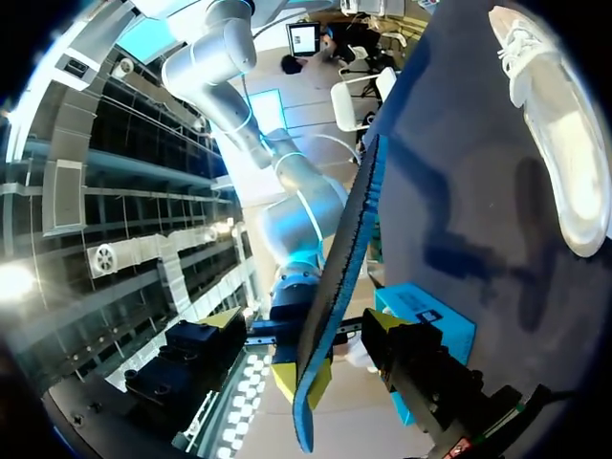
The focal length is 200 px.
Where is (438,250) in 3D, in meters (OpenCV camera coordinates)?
(0.345, 0.041, 0.438)

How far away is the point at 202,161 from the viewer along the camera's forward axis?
221.74 inches

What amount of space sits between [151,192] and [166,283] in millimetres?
2258

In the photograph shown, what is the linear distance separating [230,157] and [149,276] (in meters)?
3.883

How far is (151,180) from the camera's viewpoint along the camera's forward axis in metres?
3.934

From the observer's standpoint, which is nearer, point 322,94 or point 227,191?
point 322,94

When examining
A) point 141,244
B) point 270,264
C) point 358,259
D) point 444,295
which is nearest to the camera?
point 358,259

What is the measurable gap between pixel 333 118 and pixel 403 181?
1699 millimetres

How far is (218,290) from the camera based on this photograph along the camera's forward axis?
17.885 feet

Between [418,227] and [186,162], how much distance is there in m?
6.201

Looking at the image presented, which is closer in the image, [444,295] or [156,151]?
[444,295]

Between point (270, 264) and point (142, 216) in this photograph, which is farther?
point (142, 216)

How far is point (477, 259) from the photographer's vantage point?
0.938 feet

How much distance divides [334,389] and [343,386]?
10.3cm

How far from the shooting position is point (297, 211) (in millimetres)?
349

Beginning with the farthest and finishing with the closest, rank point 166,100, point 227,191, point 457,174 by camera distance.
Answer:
1. point 227,191
2. point 166,100
3. point 457,174

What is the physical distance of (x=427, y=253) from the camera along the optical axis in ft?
1.637

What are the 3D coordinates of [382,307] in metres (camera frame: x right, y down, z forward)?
(0.253, 0.240, 0.597)

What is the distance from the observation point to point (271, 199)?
7.465 feet

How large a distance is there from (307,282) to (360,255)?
219 mm

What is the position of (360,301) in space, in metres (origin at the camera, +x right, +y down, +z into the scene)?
(0.787, 0.941, 2.632)

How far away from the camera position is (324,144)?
2.033m

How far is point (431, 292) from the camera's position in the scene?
48.2 centimetres
